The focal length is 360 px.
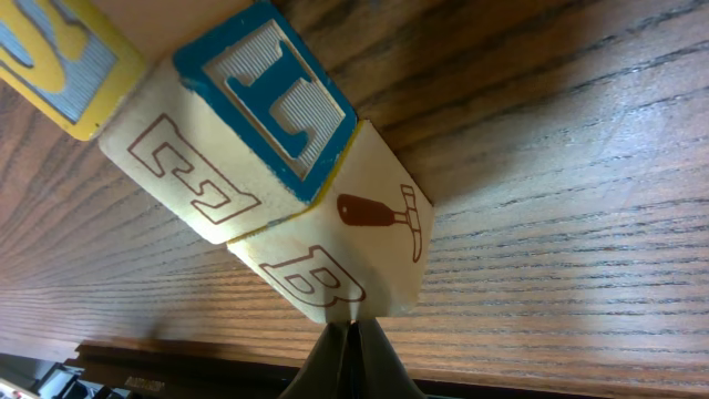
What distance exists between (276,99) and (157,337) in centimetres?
24.3

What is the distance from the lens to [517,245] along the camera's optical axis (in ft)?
0.302

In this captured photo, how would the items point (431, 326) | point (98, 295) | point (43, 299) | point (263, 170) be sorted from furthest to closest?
point (43, 299), point (98, 295), point (431, 326), point (263, 170)

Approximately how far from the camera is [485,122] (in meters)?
0.073

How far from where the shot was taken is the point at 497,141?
7.5 cm

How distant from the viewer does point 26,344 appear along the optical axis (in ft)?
1.379

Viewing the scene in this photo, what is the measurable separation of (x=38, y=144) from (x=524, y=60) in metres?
0.156

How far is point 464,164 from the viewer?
8.1 centimetres

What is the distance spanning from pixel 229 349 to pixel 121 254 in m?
0.086

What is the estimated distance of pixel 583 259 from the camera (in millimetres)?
89

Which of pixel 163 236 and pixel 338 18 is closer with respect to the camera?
pixel 338 18

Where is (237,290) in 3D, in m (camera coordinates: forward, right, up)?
(0.158, -0.050, -0.041)

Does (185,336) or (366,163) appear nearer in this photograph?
(366,163)

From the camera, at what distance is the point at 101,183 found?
13.2cm

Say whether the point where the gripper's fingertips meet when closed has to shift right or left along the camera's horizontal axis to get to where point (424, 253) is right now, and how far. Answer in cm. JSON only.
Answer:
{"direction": "right", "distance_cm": 1.8}

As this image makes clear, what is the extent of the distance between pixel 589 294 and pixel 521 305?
0.061ft

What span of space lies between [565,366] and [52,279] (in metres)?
0.283

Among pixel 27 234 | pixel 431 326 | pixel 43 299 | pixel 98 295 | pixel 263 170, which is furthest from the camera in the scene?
pixel 43 299

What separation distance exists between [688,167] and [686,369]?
75mm

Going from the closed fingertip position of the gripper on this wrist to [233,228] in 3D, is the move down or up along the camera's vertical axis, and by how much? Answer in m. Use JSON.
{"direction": "up", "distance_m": 0.029}

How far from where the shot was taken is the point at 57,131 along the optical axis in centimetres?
11.8

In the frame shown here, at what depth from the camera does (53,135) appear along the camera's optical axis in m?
0.121

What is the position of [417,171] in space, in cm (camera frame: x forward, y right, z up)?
(8.6, 1.6, 0.6)

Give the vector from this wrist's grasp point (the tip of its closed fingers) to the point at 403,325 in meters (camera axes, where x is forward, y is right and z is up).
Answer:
(0.041, 0.020, -0.013)

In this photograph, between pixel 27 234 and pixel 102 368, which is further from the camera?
pixel 102 368

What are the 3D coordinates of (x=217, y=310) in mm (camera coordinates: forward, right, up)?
(180, -67, -57)

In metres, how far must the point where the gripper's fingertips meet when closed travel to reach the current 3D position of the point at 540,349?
0.070
